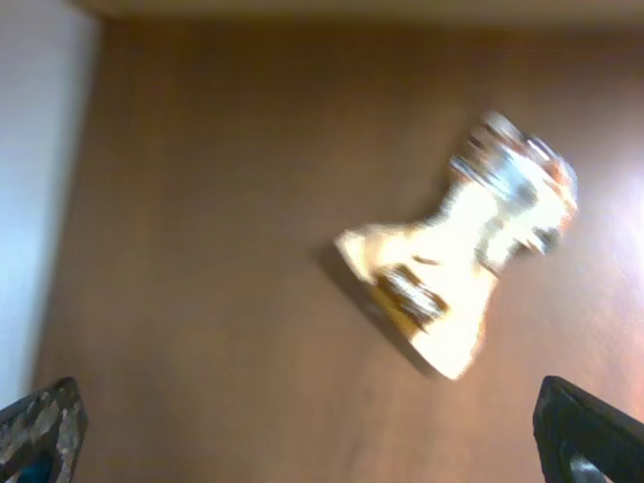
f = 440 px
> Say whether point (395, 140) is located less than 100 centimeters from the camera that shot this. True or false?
true
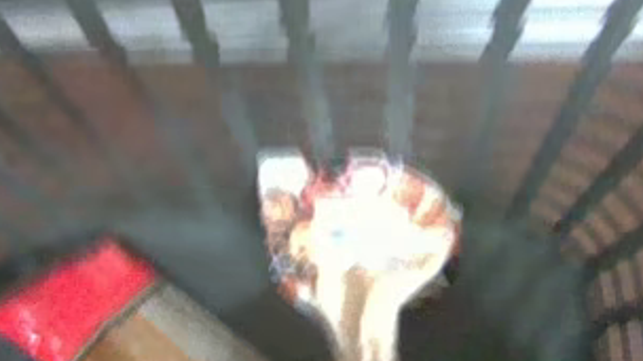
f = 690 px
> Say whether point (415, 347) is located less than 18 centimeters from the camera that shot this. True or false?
false
